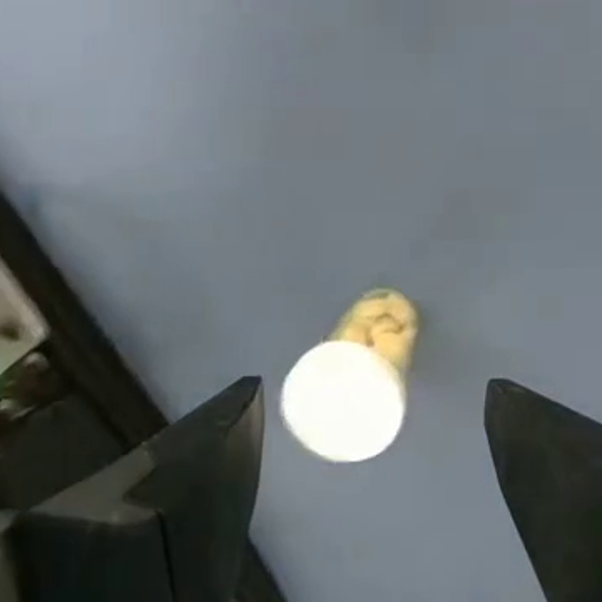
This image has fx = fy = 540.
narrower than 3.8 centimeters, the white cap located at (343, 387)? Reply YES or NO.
YES.
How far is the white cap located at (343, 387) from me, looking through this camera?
12 centimeters.
